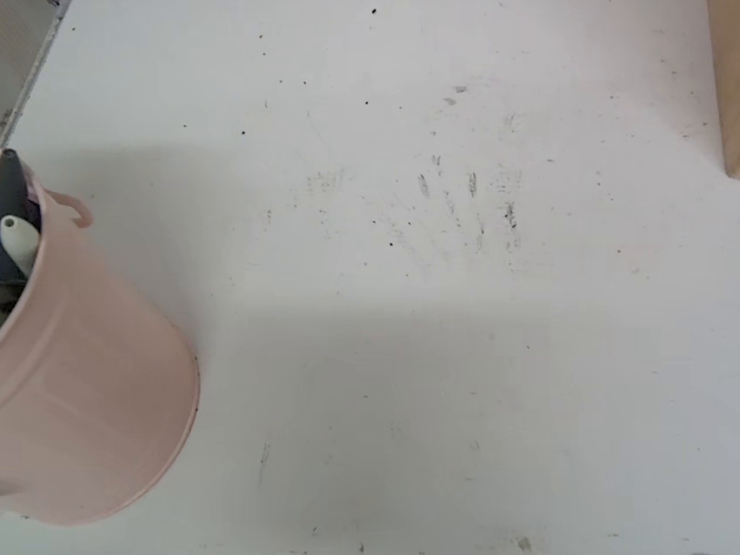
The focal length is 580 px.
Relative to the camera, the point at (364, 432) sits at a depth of 24.8 cm.
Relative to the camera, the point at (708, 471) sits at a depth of 22.0 cm.
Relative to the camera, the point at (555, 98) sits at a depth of 31.4 cm.
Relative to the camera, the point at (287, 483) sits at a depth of 24.3 cm.
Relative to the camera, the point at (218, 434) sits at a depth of 25.7 cm.
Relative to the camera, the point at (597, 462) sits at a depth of 22.8 cm.
